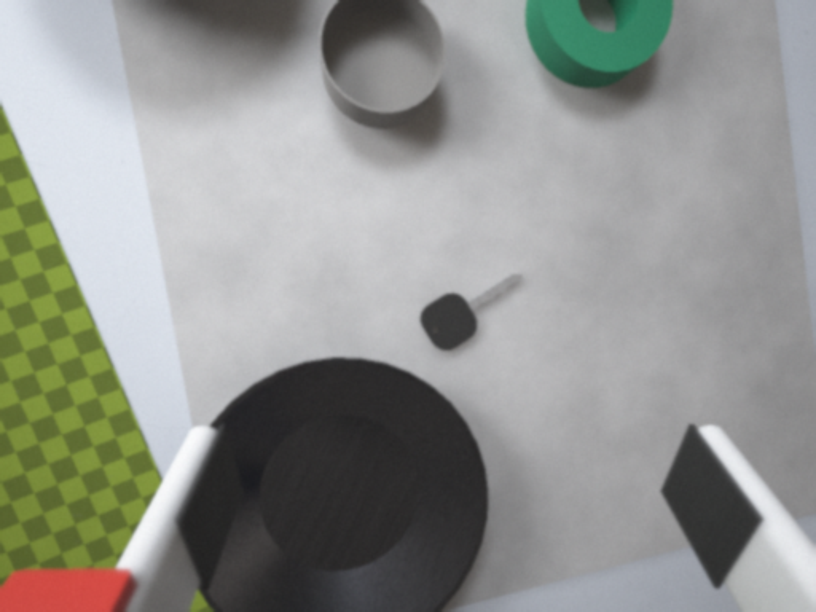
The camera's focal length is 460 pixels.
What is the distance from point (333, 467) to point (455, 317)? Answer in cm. Around 9.6 centimetres
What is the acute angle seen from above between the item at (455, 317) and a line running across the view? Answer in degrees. Around 32°
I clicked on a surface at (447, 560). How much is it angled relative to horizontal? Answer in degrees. Around 32°
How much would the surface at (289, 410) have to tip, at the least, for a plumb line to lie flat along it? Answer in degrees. Around 59°
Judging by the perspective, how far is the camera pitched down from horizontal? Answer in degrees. Around 82°
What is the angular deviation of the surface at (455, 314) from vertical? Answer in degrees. Around 90°
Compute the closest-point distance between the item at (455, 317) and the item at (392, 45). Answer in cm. Around 8.8 centimetres
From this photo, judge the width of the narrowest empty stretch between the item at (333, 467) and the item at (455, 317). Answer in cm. Around 2.4 centimetres
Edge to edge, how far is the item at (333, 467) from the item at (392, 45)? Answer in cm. Around 11.2 centimetres
